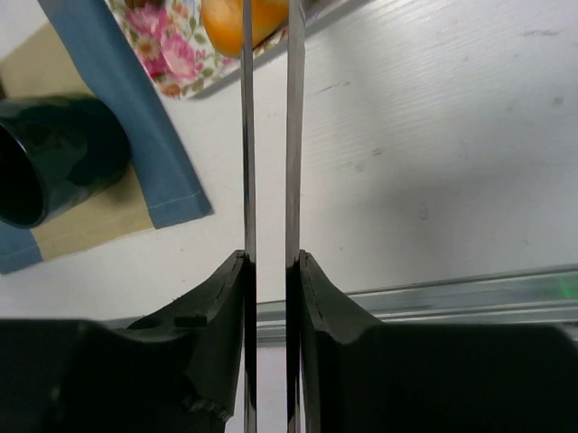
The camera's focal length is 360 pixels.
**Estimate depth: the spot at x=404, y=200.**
~242 millimetres

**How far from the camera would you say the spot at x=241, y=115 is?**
~252 millimetres

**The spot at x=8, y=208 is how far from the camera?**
~270 millimetres

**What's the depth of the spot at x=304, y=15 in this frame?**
~204 millimetres

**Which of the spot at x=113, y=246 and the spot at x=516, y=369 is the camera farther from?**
The spot at x=113, y=246

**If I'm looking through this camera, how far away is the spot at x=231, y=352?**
~105 millimetres

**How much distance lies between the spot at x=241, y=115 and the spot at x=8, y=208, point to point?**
~195 millimetres

